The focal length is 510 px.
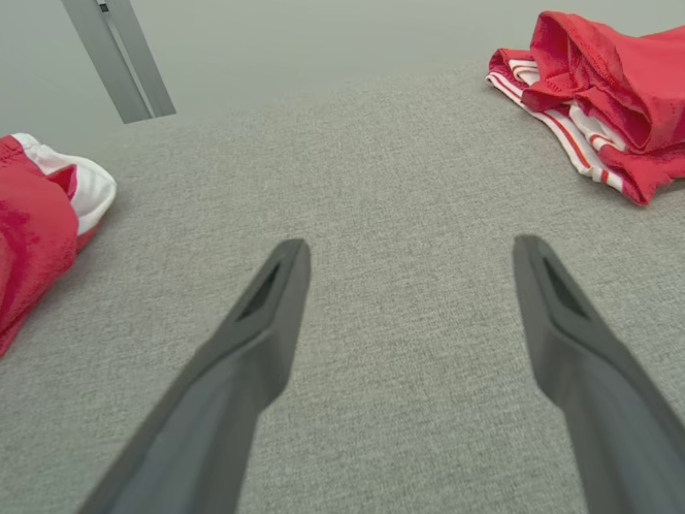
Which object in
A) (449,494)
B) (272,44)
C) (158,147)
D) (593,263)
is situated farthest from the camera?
(272,44)

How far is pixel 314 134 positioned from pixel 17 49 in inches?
21.96

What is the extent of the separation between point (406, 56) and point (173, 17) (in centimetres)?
32.8

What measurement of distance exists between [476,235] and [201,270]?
13.8 cm

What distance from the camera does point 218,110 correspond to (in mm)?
440

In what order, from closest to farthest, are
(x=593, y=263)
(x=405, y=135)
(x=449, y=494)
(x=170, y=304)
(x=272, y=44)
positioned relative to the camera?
(x=449, y=494) < (x=593, y=263) < (x=170, y=304) < (x=405, y=135) < (x=272, y=44)

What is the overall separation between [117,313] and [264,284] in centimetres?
18.2

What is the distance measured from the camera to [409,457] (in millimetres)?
182

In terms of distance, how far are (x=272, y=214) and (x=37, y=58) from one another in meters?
0.599

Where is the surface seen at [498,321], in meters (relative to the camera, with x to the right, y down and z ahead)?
(0.065, 0.027, 0.212)

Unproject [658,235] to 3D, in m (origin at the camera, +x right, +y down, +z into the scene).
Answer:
(0.150, -0.009, 0.229)

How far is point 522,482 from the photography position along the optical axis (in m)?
0.169

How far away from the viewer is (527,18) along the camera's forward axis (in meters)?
0.716

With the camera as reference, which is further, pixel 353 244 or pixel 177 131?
pixel 177 131

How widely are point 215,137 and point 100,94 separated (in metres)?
0.449

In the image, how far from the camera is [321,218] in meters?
0.279

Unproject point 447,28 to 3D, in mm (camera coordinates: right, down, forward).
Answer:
(153, -337, 717)

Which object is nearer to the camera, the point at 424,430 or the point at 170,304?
the point at 424,430

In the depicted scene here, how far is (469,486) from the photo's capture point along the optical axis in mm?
172

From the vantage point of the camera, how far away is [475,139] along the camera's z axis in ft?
1.042

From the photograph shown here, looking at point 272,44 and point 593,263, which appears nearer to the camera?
point 593,263

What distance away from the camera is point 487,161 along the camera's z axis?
29.6 centimetres

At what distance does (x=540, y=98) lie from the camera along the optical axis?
1.046 ft
